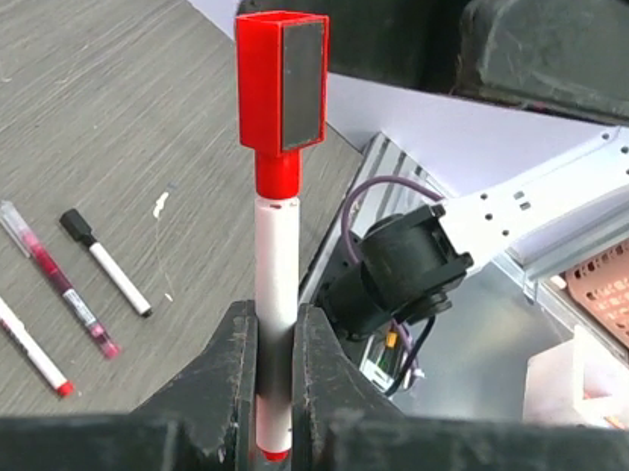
Operator: Estimate the distance between the camera and point (607, 109).
a. 5 inches
b. 10 inches
Robot: a
Operator: Could you check if the red pen cap at (282, 81) is closer to the camera than 2.4 inches?
a. Yes
b. No
Robot: b
Operator: Looking at this photo, what's the depth of point (294, 238)?
a. 1 inch
b. 2 inches
c. 3 inches
d. 5 inches
Robot: d
Operator: How far does the camera sit from point (526, 14)?
a. 4 inches
b. 1 inch
c. 2 inches
d. 8 inches
Robot: a
Operator: quick q: point (111, 70) farther from cam than point (65, 299)?
a. No
b. Yes
Robot: b
Operator: quick q: point (628, 230) farther from cam than point (403, 359)?
a. Yes
b. No
Robot: a
